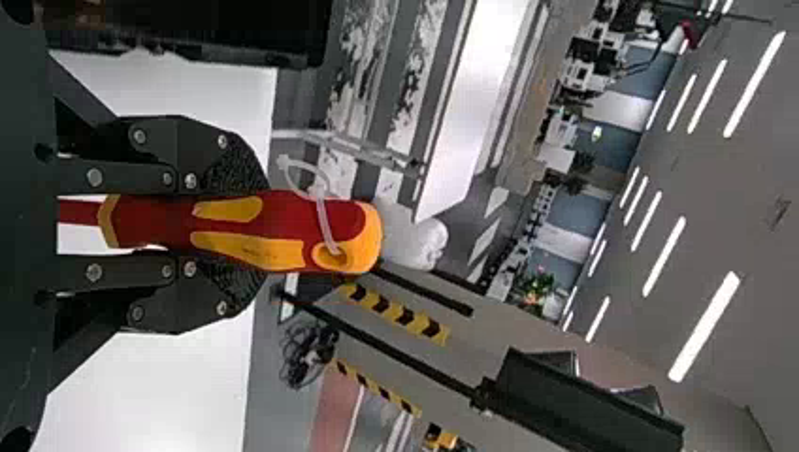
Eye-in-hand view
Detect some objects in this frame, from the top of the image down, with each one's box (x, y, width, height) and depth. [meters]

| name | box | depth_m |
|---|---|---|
| green potted plant | [571, 151, 24, 24] | 12.304 |
| green potted plant | [563, 175, 25, 21] | 12.471 |
| green potted plant | [520, 271, 36, 34] | 11.622 |
| black monitor | [528, 350, 52, 27] | 1.897 |
| black monitor | [612, 386, 53, 28] | 1.782 |

